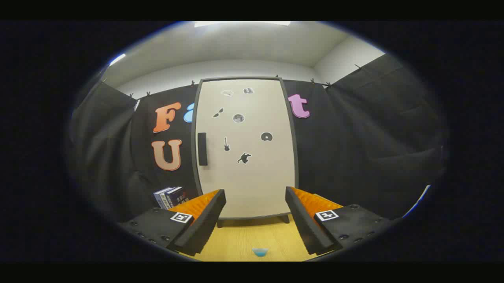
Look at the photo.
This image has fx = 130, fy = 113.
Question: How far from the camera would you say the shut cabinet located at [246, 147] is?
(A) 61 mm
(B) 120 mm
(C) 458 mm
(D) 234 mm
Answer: C

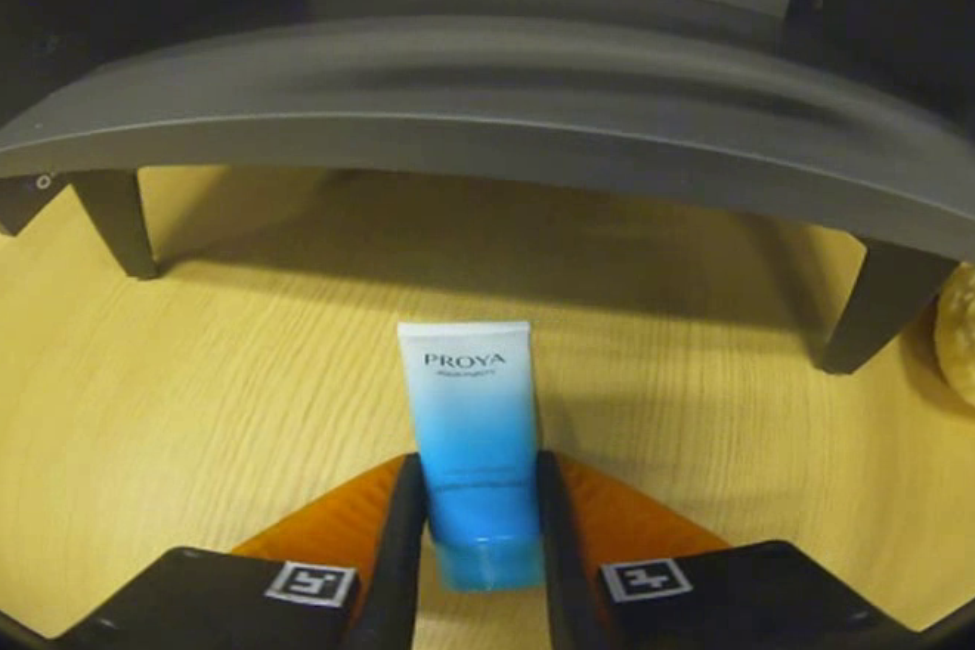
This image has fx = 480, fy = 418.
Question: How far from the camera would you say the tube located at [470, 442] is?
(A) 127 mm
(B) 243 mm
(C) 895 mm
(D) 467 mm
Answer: A

